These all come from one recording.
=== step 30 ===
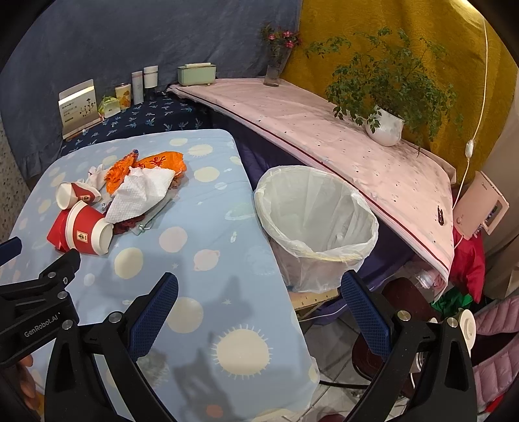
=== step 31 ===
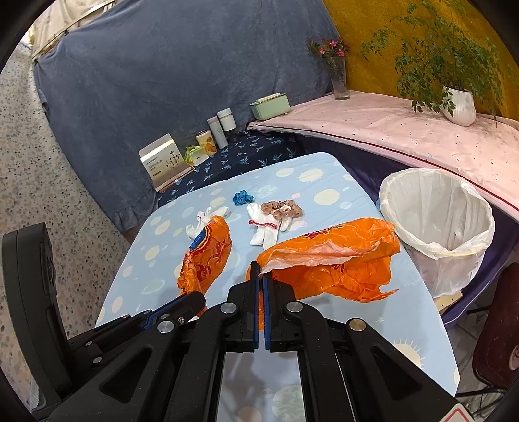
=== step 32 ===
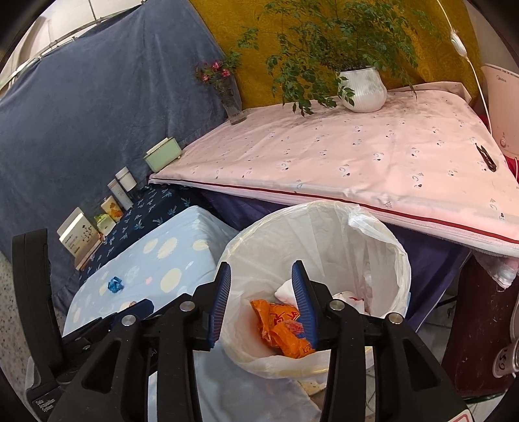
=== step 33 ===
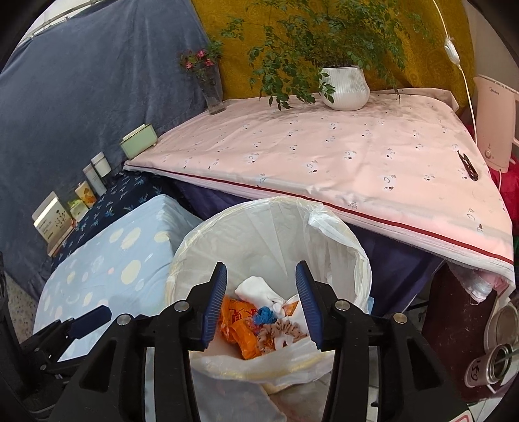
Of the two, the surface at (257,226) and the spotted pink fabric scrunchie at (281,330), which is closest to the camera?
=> The spotted pink fabric scrunchie at (281,330).
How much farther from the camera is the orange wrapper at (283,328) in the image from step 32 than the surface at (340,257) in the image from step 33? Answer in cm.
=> 5.6 centimetres.
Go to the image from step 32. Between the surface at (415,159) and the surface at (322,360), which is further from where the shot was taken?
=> The surface at (415,159).
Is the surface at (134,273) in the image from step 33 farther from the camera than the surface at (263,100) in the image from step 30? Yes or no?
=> No.
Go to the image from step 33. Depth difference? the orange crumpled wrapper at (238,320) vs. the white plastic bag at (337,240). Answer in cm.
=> Roughly 9.7 centimetres.
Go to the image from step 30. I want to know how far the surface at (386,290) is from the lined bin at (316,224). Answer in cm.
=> Roughly 41.2 centimetres.
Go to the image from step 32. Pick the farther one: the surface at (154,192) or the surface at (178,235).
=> The surface at (154,192).
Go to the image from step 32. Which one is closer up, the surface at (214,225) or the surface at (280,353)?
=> The surface at (280,353).
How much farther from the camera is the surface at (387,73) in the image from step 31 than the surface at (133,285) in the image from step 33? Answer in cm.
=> 46.8 centimetres.
